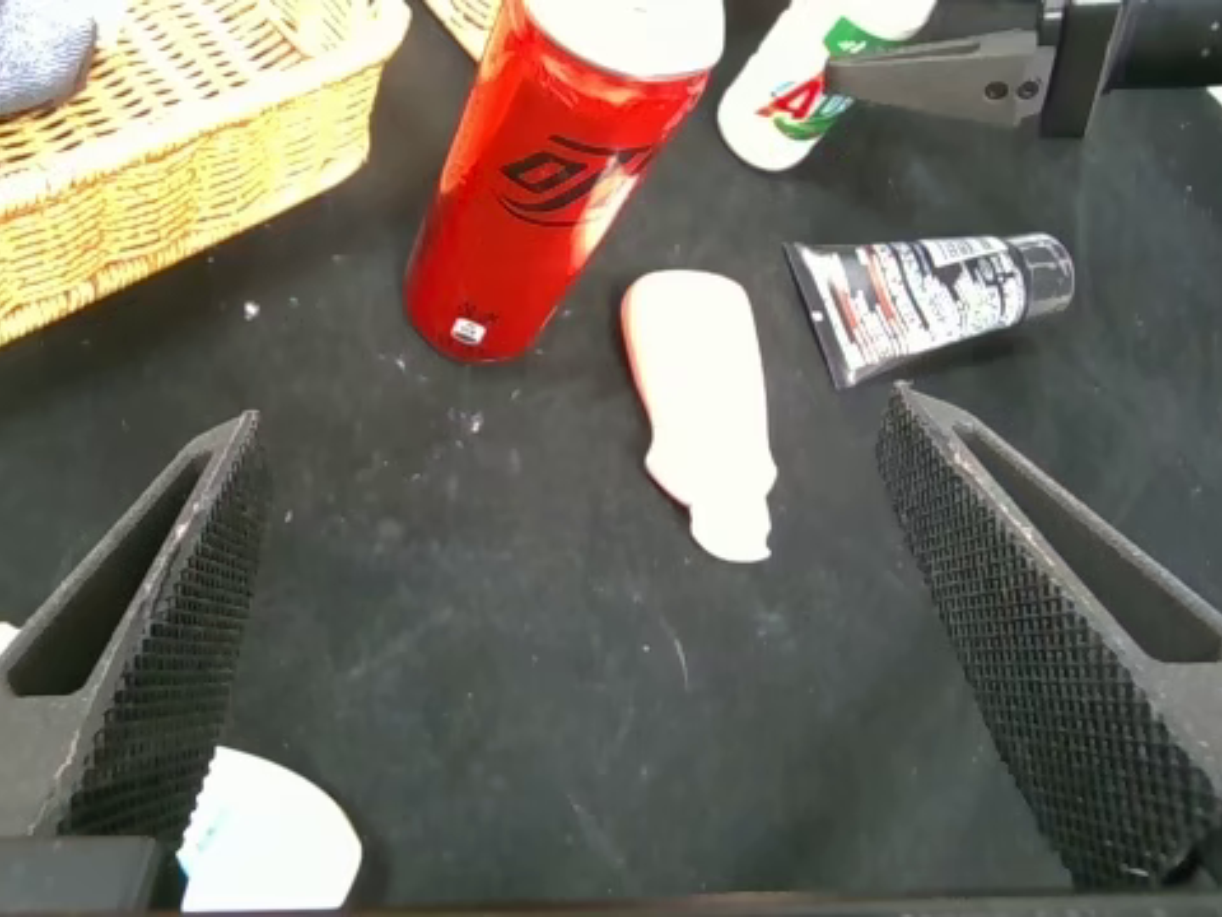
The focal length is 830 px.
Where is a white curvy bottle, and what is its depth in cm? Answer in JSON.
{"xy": [686, 309], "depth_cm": 32.4}
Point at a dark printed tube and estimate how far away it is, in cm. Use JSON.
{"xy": [899, 296], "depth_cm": 37.9}
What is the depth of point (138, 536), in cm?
9.0
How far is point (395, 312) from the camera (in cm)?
31.0
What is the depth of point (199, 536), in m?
0.09
